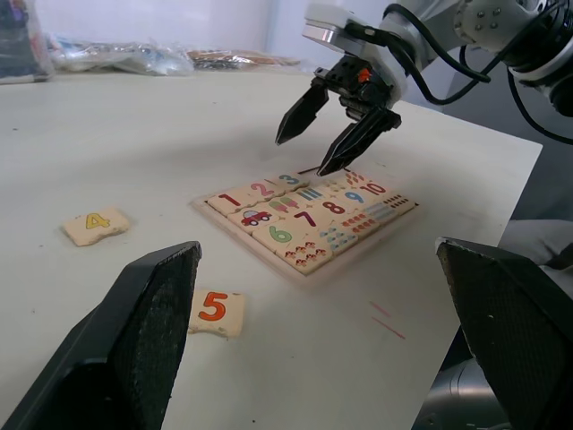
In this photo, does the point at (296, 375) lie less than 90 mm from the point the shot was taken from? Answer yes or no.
no
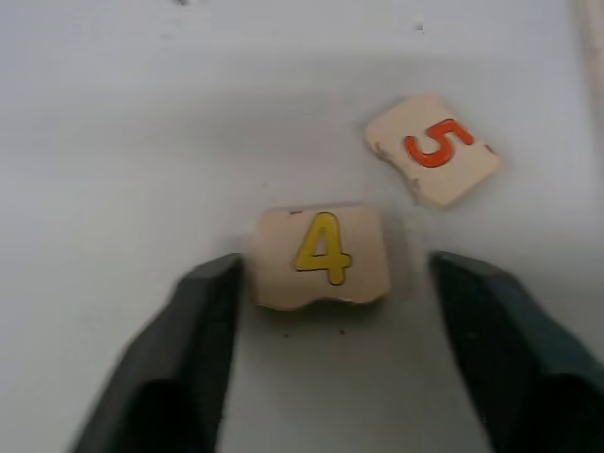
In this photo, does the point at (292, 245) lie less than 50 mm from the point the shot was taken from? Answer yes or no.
no
